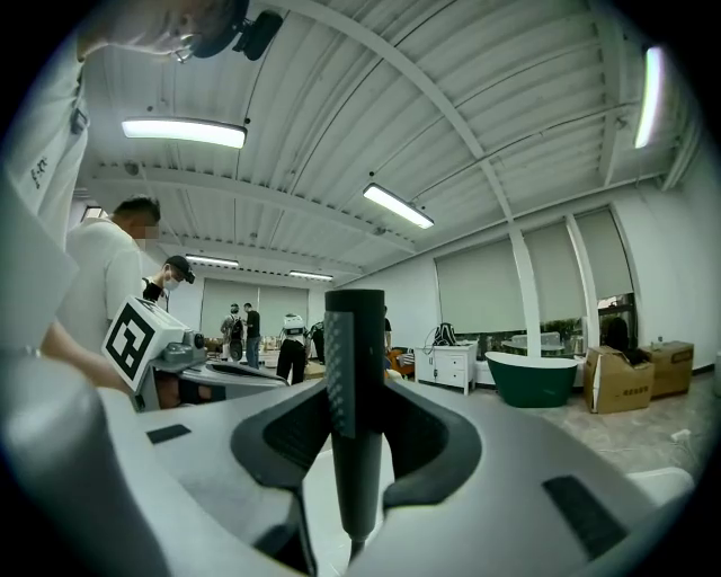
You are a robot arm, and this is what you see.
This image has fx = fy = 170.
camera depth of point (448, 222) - 2.63 metres.
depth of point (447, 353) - 2.40 metres.
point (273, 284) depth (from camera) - 4.55 metres.
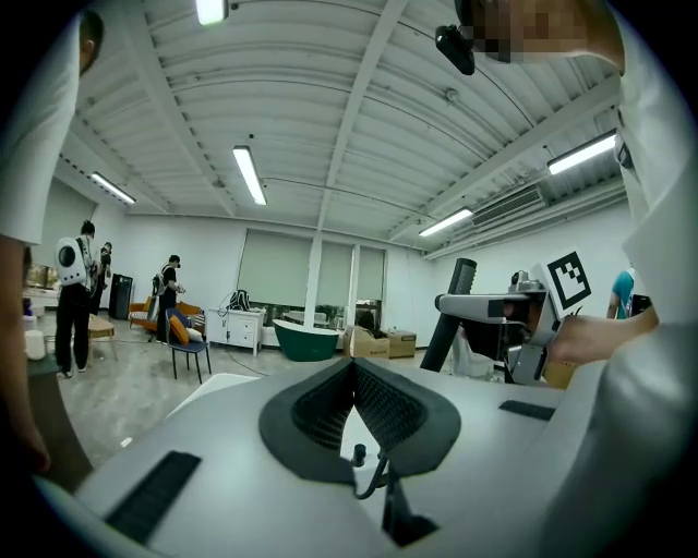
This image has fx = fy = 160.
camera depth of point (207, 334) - 2.30 metres.
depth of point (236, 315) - 2.48 metres.
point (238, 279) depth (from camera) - 3.08 metres.
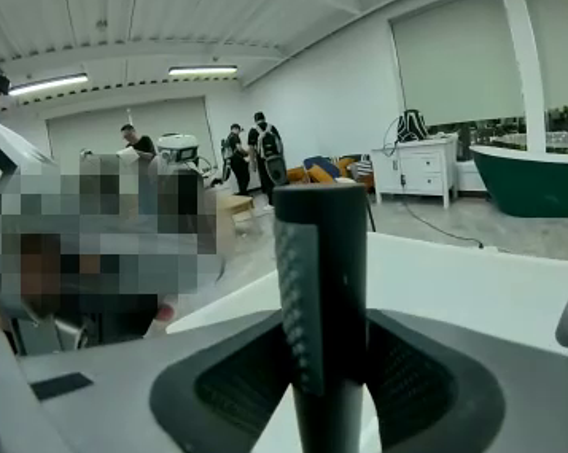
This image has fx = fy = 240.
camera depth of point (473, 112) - 2.05 metres.
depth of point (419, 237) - 1.88 metres.
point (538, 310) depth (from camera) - 0.39 metres.
